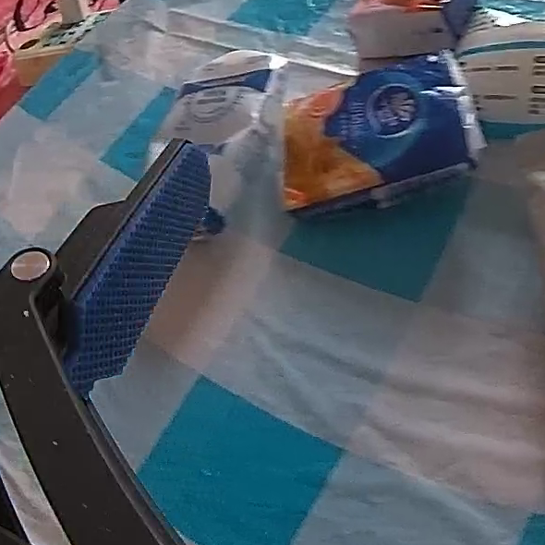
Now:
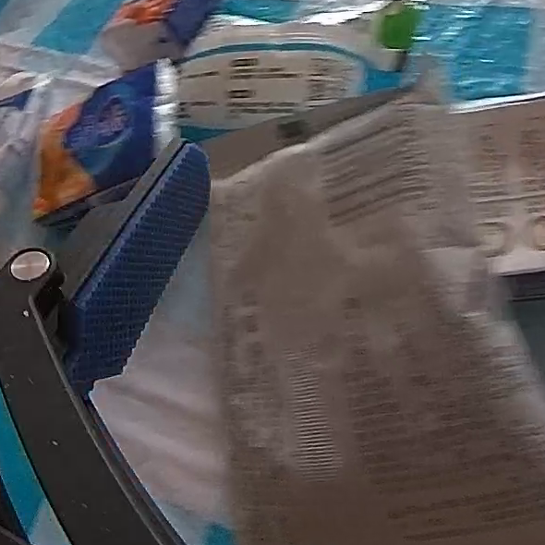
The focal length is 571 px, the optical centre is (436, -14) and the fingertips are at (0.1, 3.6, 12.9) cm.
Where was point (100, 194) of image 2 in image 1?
[387, 187]
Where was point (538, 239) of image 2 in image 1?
out of view
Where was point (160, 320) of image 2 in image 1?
[451, 314]
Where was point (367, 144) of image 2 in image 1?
out of view
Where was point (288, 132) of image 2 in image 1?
out of view
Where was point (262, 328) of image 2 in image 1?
out of view
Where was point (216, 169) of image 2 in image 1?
[537, 163]
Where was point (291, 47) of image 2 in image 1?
out of view
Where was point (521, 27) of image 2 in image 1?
out of view
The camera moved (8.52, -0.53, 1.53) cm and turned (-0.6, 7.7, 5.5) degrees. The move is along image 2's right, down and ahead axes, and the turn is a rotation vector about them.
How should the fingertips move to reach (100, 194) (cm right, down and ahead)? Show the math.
In image 1: (387, 187)
Lens distortion: too large to triangulate
Depth by eye: about 16.8 cm
Right of the camera: about -12.0 cm
Down from the camera: about 7.4 cm
From the fingertips = (right, down, depth) - fingertips = (-12.0, 7.4, 16.8) - (0.1, 3.6, 12.9) = (-12.1, 3.8, 3.9) cm
Between the fingers? no
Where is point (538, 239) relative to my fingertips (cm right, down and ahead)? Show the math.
In image 1: out of view, so can't triangulate
Depth by eye: about 13.5 cm
Right of the camera: about 2.6 cm
Down from the camera: about 6.5 cm
From the fingertips = (right, down, depth) - fingertips = (2.6, 6.5, 13.5) - (0.1, 3.6, 12.9) = (2.5, 2.9, 0.6) cm
Between the fingers? no
